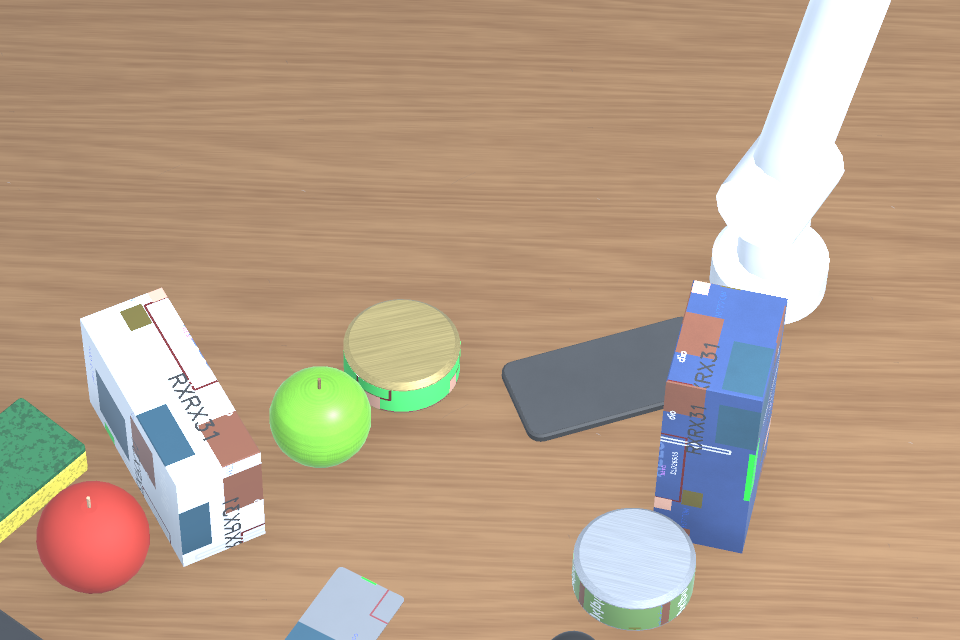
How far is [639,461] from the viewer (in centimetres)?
236.6

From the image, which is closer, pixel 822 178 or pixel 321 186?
pixel 822 178

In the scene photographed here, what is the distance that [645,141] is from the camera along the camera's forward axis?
8.403 ft

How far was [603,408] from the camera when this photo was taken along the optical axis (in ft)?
7.825

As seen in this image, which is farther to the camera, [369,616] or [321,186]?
[321,186]

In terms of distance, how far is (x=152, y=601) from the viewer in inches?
89.86

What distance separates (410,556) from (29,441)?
0.283m

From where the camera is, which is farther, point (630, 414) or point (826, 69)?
point (630, 414)

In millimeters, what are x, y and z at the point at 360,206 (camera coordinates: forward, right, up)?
(2514, -91, 87)

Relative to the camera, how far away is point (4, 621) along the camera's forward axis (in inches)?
88.98

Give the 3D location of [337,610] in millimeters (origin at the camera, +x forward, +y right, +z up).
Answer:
(2279, -99, -201)

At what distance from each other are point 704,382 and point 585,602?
19.1 cm

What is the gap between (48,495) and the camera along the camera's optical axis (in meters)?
2.326

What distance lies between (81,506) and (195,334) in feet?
0.754

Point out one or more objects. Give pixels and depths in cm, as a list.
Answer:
- can (633, 569): 226.4 cm
- box (173, 426): 225.7 cm

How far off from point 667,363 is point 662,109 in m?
0.261

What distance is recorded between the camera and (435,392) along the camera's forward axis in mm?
2378

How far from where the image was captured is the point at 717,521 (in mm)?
2293
